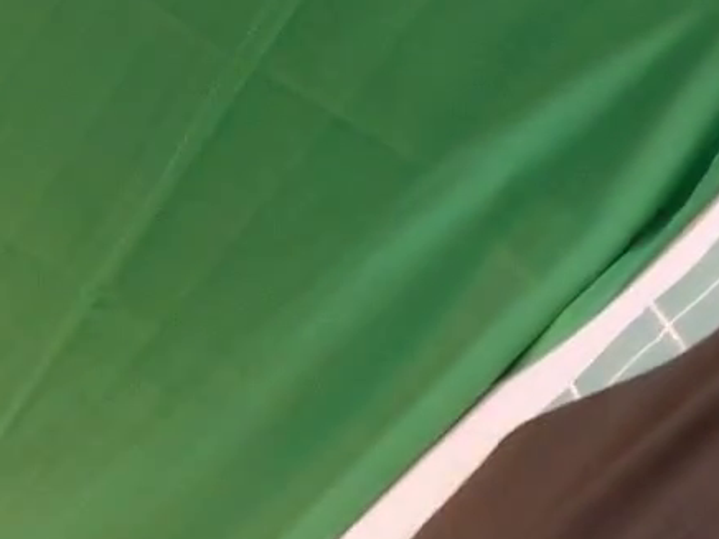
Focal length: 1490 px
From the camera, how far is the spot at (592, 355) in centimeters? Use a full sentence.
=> The camera's distance to the spot at (592, 355) comes out to 60.0 cm.
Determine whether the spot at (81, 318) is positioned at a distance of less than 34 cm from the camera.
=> No
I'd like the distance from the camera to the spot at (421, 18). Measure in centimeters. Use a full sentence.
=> From where the picture was taken, the spot at (421, 18) is about 58.3 cm away.
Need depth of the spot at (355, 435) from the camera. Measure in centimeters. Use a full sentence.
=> The range from the camera to the spot at (355, 435) is 66.2 cm.
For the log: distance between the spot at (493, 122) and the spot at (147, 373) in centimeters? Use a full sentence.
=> The direct distance between the spot at (493, 122) and the spot at (147, 373) works out to 17.5 cm.
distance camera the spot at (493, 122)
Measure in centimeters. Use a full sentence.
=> The spot at (493, 122) is at a depth of 60.9 cm.
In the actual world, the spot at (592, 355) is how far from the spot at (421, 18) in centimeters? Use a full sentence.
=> In the real scene, the spot at (592, 355) and the spot at (421, 18) are separated by 14.5 cm, point to point.
